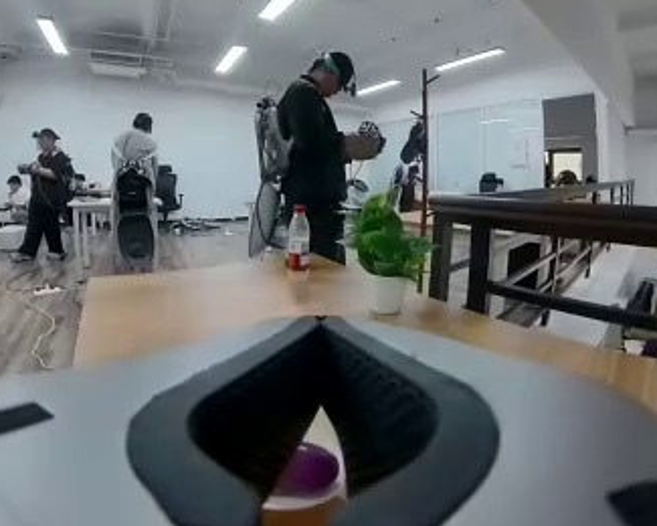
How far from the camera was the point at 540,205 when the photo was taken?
63.9 centimetres

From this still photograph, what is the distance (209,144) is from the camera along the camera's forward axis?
5014mm

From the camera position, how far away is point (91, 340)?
0.492m

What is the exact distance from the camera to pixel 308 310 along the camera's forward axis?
0.722 m

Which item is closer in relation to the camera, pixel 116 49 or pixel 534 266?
pixel 534 266

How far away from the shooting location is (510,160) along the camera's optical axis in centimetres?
435.6

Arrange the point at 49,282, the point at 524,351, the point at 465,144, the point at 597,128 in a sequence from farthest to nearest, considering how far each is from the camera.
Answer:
the point at 465,144 → the point at 597,128 → the point at 49,282 → the point at 524,351

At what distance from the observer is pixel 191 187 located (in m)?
5.045

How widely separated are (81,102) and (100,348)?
5729mm

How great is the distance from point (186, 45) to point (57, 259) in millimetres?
4038

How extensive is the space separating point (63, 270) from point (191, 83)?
3.896m

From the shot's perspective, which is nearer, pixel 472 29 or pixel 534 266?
pixel 534 266

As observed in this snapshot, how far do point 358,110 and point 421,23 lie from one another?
2.050 metres

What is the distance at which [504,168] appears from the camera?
14.644ft

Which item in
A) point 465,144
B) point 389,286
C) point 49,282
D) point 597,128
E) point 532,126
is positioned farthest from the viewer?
point 465,144

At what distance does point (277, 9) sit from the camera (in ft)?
7.525

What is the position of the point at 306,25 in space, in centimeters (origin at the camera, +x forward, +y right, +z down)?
(377.2, -34.2, -363.6)

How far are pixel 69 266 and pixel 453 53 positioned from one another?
245.15 inches

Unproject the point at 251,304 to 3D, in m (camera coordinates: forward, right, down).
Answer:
(0.736, -0.180, 0.102)

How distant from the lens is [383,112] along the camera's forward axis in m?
5.710

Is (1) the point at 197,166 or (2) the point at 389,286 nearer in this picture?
(2) the point at 389,286

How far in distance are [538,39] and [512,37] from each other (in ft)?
1.455

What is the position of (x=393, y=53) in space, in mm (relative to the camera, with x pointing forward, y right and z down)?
(5049, 1356, -4080)
